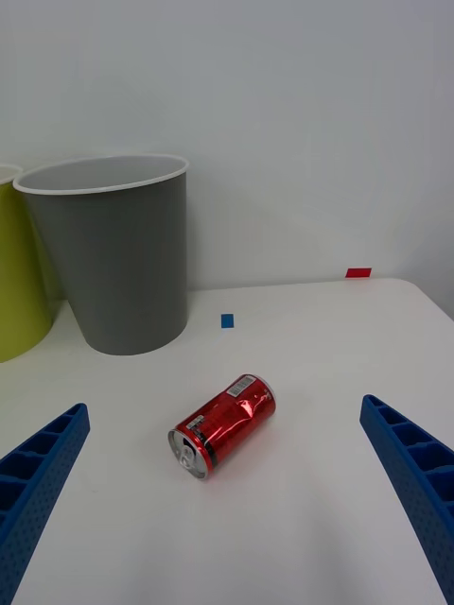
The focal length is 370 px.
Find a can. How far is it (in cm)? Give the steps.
Location: (223, 424)
Edge pixels: (180, 463), (263, 381)
Size in the image = sqrt((263 - 180)^2 + (463 - 381)^2) = 117 px
Actual size ≈ 11.3 cm
Distance from the camera = focal length * actual size / size in the image = 370 * 11.3 / 117 = 35.7 cm
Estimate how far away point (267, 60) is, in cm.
48.5
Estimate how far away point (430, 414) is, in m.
0.40
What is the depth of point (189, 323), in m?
0.56
